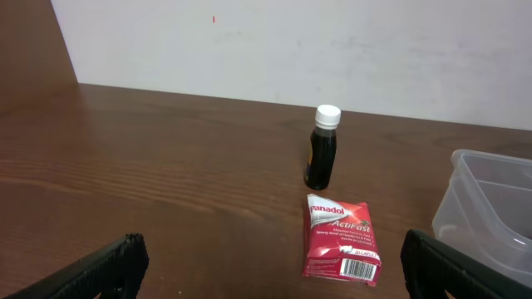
The left gripper takes the packet @ column 342, row 253 and the right gripper takes the white cap @ column 327, row 112, both held across their width. Which gripper is closed further, right arm or left arm? -> right arm
Which should you avoid if you want the smaller object, the white cap @ column 327, row 112 or the packet @ column 342, row 253? -> the packet
